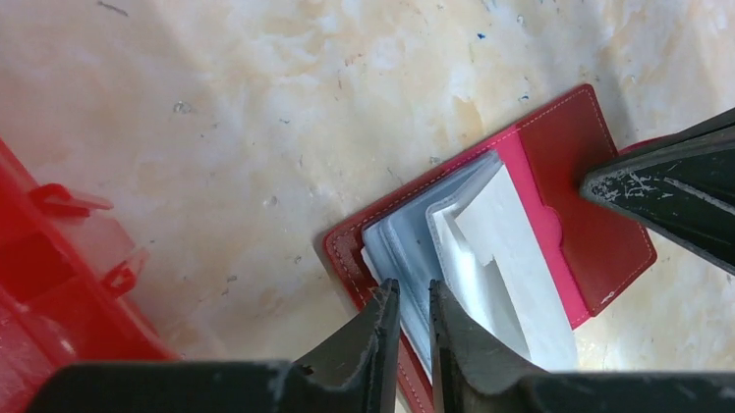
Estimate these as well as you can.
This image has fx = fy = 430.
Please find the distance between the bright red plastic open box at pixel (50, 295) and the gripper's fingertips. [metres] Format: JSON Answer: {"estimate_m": 0.106}
